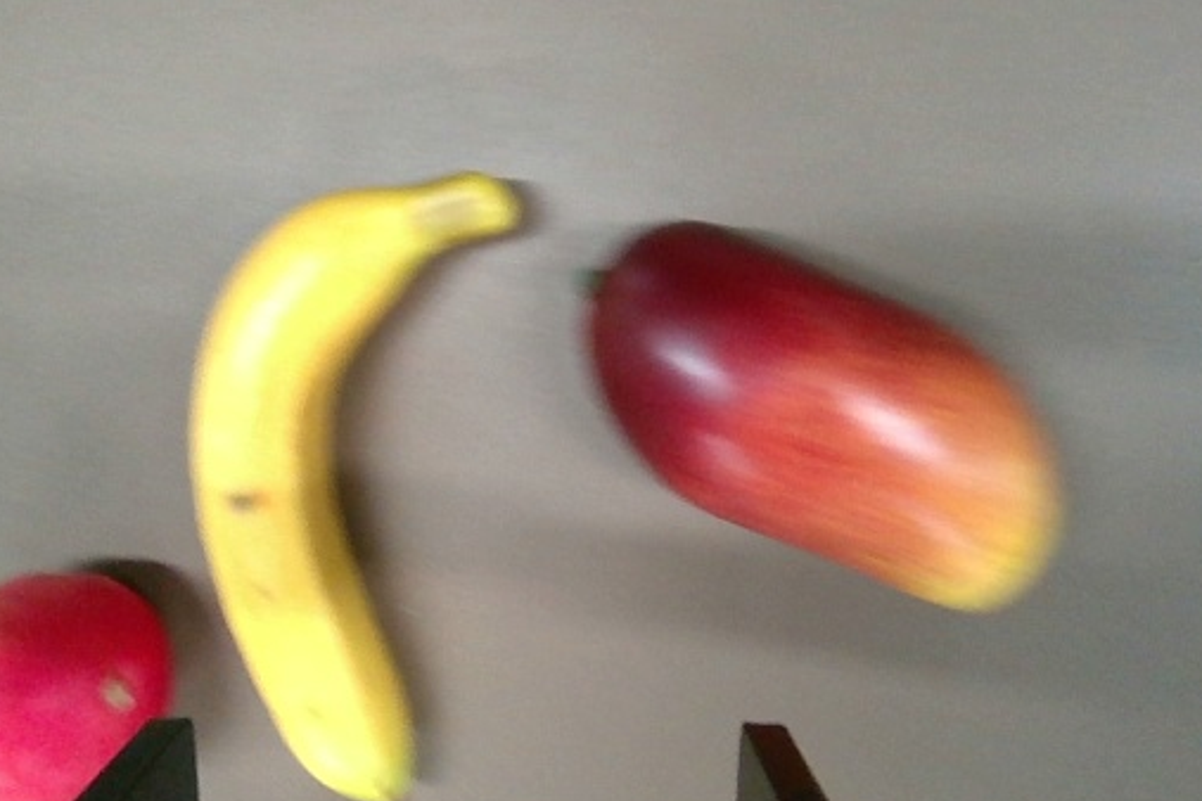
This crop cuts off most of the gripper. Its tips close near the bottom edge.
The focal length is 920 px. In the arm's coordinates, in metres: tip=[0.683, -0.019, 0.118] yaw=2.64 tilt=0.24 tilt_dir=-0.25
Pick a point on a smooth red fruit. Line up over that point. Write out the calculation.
Smooth red fruit: at (34, 681)
Going straight down, the gripper lands at: (579, 575)
Error right in the picture ≈ -0.147 m
Error up in the picture ≈ -0.021 m
Picture right, in the arm's axes = (cos(yaw), sin(yaw)) = (cos(2.64), sin(2.64)) = (-0.877, 0.481)
Picture up, in the arm's axes = (-sin(yaw), cos(yaw)) = (-0.481, -0.877)
Move = error right × picture right + error up × picture up = -0.147 × (-0.877, 0.481) + (-0.021) × (-0.481, -0.877) = (0.139, -0.052) m
Target = tip + move = (0.683, -0.019) + (0.139, -0.052) = (0.822, -0.071) m
Distance to move = √(0.139² + (-0.052)²) = 0.148 m
Lined up already (within 0.02 m)? 0.148 ≥ 0.02, so no
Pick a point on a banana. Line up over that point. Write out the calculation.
Banana: at (304, 297)
Going straight down, the gripper lands at: (579, 575)
Error right in the picture ≈ -0.067 m
Error up in the picture ≈ 0.084 m
Picture right, in the arm's axes = (cos(yaw), sin(yaw)) = (cos(2.64), sin(2.64)) = (-0.877, 0.481)
Picture up, in the arm's axes = (-sin(yaw), cos(yaw)) = (-0.481, -0.877)
Move = error right × picture right + error up × picture up = -0.067 × (-0.877, 0.481) + 0.084 × (-0.481, -0.877) = (0.018, -0.106) m
Target = tip + move = (0.683, -0.019) + (0.018, -0.106) = (0.701, -0.125) m
Distance to move = √(0.018² + (-0.106)²) = 0.108 m
Lined up already (within 0.02 m)? 0.108 ≥ 0.02, so no
